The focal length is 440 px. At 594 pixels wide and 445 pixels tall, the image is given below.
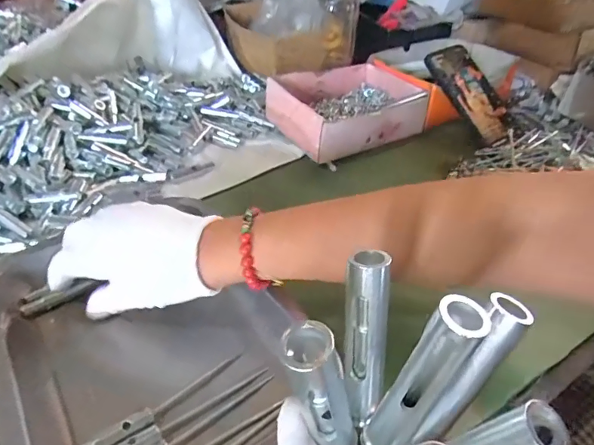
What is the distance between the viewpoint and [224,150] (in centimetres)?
55.0

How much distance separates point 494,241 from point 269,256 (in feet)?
0.52

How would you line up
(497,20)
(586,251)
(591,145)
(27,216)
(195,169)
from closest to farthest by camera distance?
(586,251)
(27,216)
(195,169)
(591,145)
(497,20)

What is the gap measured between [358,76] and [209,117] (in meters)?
0.22

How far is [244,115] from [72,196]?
0.24 m

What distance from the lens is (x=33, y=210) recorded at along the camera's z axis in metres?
0.45

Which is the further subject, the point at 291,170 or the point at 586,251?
the point at 291,170

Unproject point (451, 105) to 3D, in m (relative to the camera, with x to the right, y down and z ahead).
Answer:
(0.202, -0.152, 0.562)

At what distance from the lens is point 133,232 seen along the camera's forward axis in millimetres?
331

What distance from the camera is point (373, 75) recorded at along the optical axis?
24.44 inches

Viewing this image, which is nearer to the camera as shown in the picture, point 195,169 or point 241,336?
point 241,336

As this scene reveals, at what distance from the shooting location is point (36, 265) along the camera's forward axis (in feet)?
1.23

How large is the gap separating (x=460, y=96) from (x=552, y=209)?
332 millimetres

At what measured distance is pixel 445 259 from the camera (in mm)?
303

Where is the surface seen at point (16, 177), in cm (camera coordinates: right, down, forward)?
(-26.9, -4.3, 44.4)

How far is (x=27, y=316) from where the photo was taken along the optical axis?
361 mm

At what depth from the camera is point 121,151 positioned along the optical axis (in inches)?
20.05

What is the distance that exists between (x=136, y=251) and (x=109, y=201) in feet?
0.51

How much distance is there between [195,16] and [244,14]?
0.10 meters

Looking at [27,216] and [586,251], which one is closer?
[586,251]

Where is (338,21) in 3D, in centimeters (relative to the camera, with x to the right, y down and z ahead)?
(5.7, -27.2, 59.3)

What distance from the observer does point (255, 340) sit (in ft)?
1.12

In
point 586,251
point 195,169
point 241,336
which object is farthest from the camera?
point 195,169
